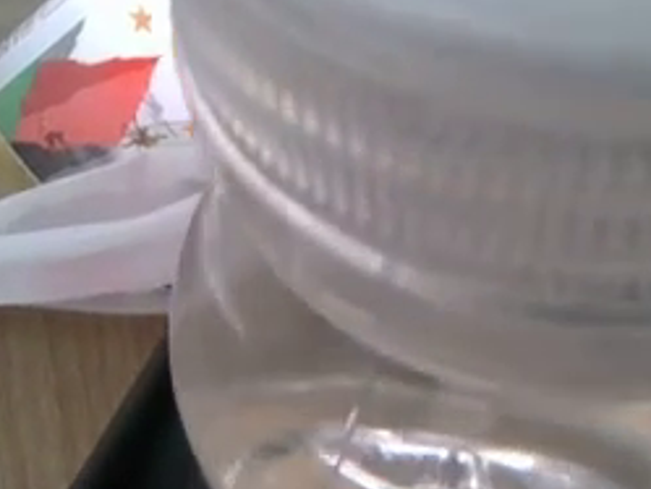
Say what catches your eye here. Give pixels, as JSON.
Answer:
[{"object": "clear bottle", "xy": [532, 351]}]

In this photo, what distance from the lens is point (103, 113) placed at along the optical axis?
9.01 inches

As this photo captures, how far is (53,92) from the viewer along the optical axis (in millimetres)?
232

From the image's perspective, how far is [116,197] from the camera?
0.192 meters

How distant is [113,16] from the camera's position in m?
0.219

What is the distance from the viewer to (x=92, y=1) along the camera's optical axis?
0.221m

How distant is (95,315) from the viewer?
265 millimetres

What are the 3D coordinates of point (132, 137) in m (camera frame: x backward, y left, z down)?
(-0.230, 0.050, -0.028)

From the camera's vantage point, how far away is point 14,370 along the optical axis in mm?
236

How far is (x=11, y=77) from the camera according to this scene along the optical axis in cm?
23.6
